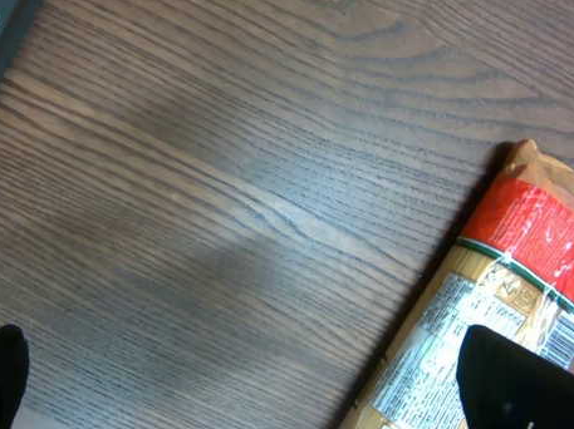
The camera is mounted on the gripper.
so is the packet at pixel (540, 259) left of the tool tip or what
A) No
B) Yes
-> A
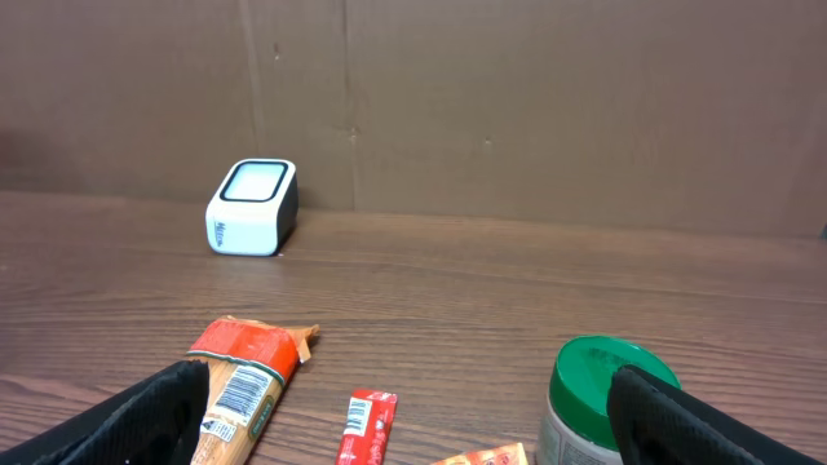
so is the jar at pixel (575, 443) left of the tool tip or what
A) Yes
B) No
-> B
